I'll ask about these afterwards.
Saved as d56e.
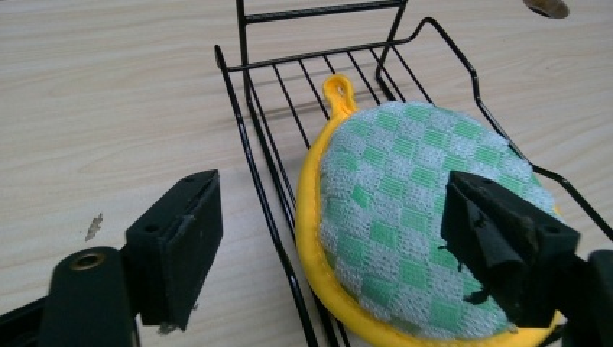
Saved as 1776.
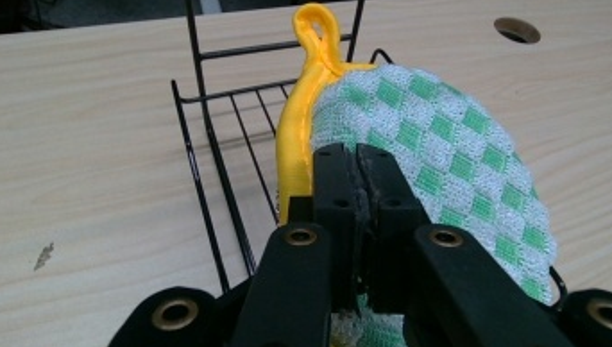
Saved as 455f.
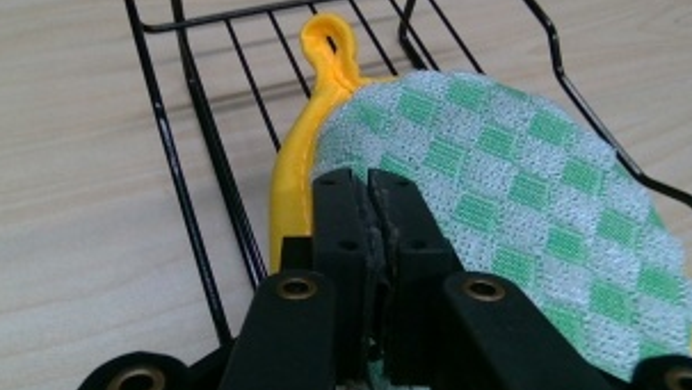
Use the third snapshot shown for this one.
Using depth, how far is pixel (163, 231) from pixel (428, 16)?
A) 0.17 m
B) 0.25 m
A
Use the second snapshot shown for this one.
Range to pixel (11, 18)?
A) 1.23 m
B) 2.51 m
A
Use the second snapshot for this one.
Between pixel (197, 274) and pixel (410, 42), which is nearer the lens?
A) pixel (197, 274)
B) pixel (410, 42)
A
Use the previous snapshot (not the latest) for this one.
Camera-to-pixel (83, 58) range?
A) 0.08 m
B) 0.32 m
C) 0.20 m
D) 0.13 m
B
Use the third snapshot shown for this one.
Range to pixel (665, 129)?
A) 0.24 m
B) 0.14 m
A
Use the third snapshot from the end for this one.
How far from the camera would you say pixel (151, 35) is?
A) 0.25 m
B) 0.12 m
A
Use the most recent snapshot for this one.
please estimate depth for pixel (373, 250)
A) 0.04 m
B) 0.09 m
B
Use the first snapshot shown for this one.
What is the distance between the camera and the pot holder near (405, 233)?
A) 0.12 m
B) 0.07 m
A
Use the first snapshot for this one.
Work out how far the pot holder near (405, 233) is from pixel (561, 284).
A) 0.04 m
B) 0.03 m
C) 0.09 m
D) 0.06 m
D
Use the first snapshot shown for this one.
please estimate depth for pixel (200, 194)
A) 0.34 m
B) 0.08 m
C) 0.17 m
B
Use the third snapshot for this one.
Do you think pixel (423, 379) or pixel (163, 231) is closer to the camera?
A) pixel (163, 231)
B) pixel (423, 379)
B
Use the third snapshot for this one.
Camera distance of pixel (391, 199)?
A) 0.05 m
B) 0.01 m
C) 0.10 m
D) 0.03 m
C
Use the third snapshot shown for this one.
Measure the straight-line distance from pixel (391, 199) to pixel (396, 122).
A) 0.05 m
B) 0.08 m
A
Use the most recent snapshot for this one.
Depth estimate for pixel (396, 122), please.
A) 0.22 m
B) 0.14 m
B
